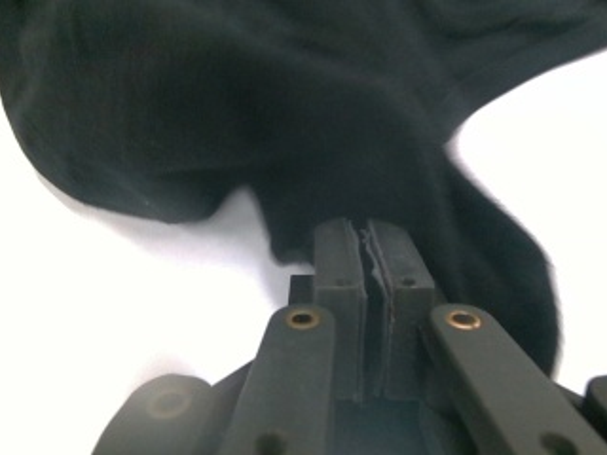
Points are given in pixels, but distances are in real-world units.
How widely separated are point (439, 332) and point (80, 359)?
128mm

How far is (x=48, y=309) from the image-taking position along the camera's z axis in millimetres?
154

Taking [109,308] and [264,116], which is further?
[109,308]

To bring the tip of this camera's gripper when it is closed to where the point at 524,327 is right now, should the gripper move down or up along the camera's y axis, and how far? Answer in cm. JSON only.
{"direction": "down", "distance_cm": 2.1}

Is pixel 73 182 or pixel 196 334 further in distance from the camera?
pixel 73 182

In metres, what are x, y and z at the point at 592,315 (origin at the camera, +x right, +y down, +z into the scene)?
(0.103, 0.032, 0.142)

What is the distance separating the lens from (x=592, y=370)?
0.434ft

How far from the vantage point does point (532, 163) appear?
178 mm

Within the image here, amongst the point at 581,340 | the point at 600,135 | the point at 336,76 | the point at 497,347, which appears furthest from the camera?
the point at 600,135

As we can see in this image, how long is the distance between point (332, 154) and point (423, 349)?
0.064 metres

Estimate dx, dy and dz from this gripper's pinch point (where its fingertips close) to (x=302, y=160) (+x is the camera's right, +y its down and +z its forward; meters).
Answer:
(-0.013, -0.027, 0.014)

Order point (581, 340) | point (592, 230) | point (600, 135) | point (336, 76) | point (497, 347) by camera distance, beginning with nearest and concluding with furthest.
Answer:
point (497, 347), point (336, 76), point (581, 340), point (592, 230), point (600, 135)

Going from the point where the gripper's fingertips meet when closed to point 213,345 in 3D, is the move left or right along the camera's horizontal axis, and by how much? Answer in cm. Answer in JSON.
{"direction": "left", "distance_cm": 4.4}

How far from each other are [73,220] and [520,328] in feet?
0.558

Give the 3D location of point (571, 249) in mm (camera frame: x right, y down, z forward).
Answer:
(105, 8, 156)

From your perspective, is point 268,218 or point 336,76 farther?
point 268,218

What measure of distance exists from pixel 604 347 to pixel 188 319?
144 millimetres

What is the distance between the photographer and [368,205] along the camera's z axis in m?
0.118

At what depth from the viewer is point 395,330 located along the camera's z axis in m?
0.077

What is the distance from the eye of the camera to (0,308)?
0.156m

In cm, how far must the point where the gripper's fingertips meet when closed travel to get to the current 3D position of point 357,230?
1.0

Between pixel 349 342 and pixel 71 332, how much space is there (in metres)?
0.118

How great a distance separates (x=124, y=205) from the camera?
171 millimetres

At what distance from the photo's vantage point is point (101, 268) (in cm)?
16.2

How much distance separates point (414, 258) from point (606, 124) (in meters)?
0.168

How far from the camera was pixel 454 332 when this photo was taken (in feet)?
0.216

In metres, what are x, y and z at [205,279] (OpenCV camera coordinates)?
(-0.036, 0.020, 0.156)
